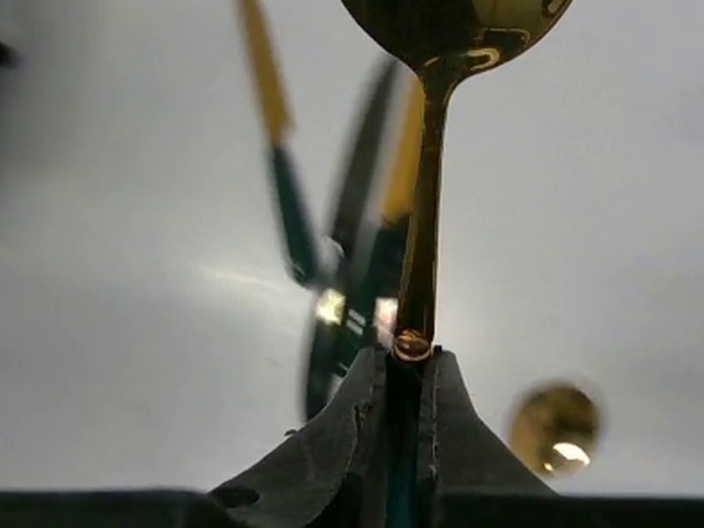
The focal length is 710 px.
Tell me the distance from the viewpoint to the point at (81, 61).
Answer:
458 millimetres
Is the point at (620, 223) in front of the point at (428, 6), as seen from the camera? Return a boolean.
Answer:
false
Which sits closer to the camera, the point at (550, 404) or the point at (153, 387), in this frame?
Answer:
the point at (550, 404)
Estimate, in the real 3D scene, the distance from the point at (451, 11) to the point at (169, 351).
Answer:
317 millimetres
